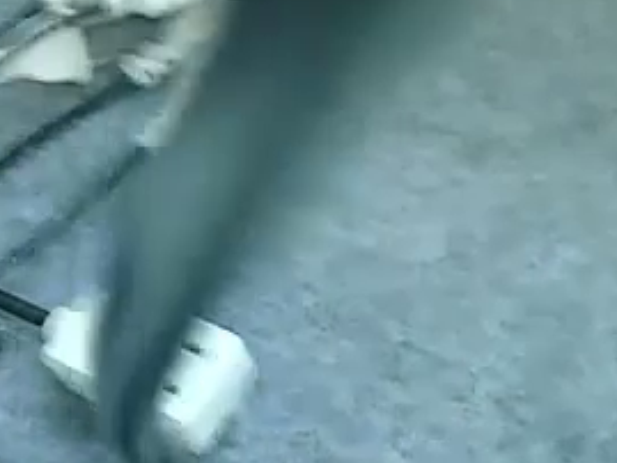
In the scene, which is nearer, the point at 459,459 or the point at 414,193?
the point at 459,459

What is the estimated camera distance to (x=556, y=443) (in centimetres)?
24.6

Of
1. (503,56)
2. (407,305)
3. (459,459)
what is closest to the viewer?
(459,459)

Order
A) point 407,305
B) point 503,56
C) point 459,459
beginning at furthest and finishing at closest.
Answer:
1. point 503,56
2. point 407,305
3. point 459,459

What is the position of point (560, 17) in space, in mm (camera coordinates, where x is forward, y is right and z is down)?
(316, 74, -63)

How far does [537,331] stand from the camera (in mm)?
263

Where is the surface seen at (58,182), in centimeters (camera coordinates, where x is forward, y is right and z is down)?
(31.2, -7.5, -1.5)

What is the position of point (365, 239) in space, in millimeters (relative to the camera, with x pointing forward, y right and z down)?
(285, 16, 2)

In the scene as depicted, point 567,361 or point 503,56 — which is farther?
point 503,56

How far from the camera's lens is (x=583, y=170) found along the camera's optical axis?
0.287 meters

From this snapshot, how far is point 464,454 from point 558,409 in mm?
26

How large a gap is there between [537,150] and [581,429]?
3.28 inches

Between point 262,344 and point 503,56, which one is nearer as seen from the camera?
point 262,344

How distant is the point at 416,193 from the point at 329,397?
0.214 ft

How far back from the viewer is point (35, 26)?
0.338 m

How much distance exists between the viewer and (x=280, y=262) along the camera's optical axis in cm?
28.5

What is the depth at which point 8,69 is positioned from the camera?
33.6cm

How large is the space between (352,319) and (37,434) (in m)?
0.089

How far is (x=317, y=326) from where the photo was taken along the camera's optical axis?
273 millimetres

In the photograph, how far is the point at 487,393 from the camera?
0.256 metres

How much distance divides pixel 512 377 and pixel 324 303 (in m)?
0.053

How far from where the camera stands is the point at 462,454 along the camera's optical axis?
24.8 centimetres
